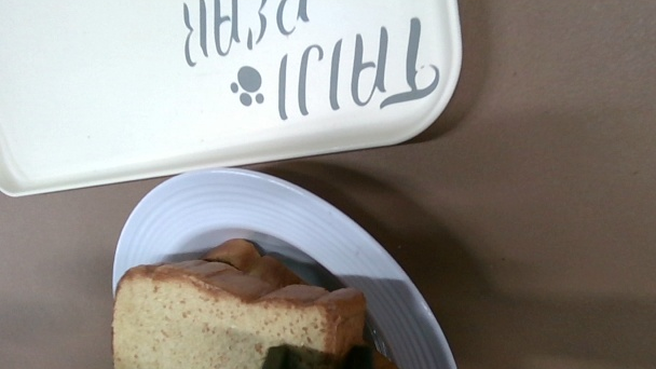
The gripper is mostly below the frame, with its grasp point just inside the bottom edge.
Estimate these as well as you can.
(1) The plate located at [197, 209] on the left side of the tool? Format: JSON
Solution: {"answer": true}
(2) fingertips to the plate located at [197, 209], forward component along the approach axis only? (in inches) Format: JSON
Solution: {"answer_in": 2.1}
